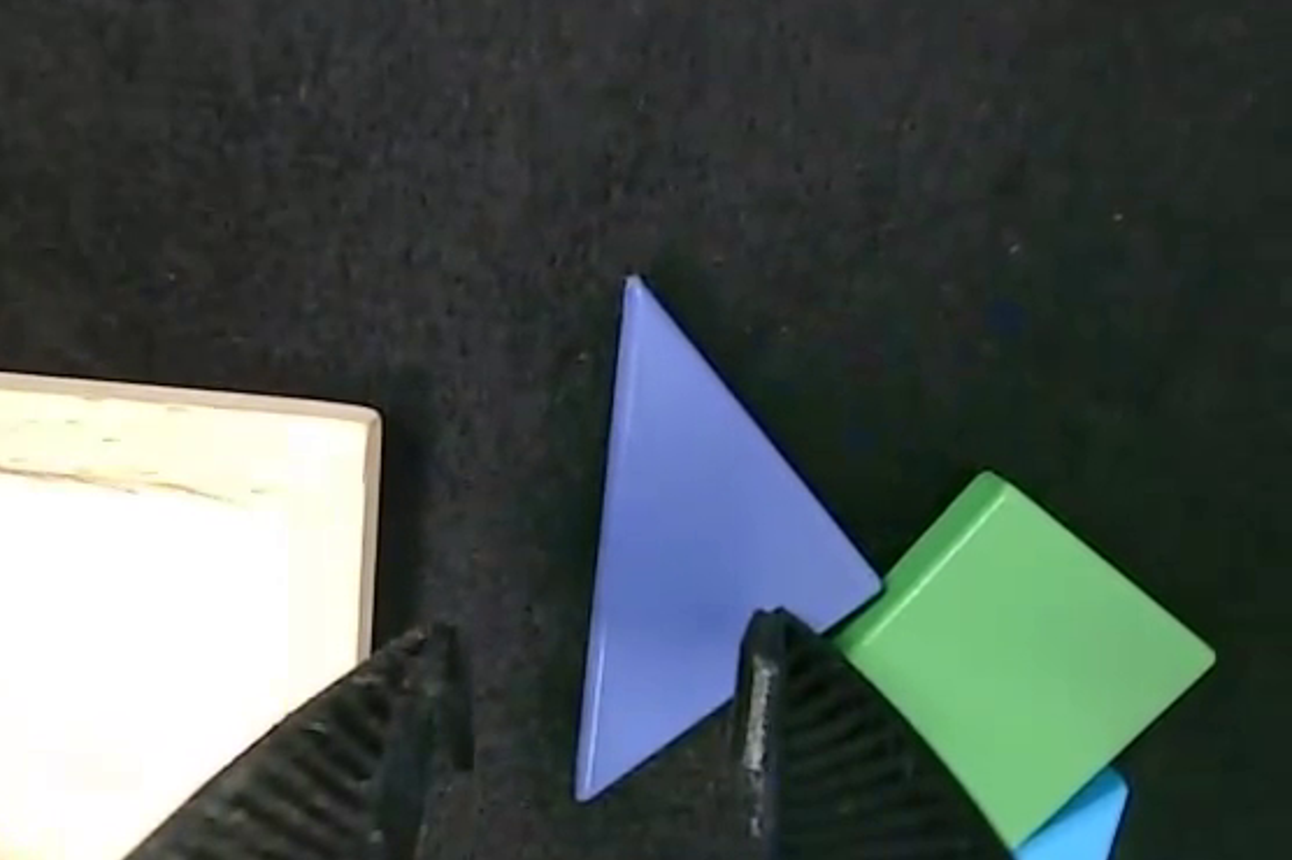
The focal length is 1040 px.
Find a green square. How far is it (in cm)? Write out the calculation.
Position in the image: (1028, 649)
Endpoints: (911, 549), (1117, 754)
Size in the image = √((1117 − 911)² + (754 − 549)²) = 291 px
Actual size ≈ 3.6 cm
Depth = focal length × actual size ÷ size in the image = 1040 × 3.6 ÷ 291 = 12.9 cm
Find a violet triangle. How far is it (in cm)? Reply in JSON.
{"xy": [700, 545], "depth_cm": 12.5}
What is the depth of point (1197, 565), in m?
0.13
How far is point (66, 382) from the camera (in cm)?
13.1
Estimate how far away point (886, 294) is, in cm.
12.5
